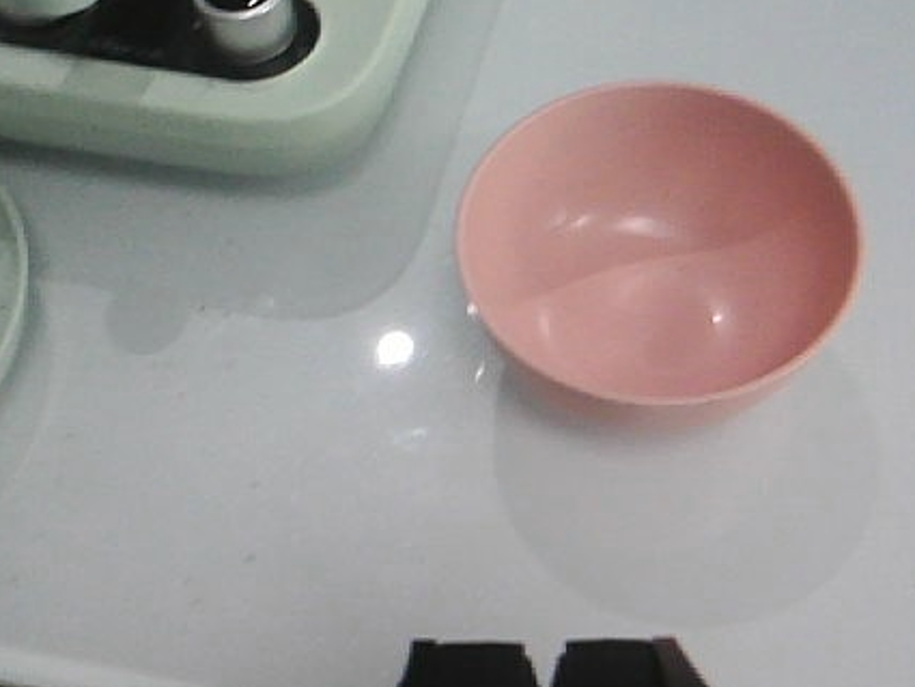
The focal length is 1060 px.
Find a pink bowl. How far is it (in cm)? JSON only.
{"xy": [657, 240], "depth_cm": 40.8}
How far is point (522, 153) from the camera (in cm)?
37.7
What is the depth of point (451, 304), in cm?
41.3
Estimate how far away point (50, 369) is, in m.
0.398
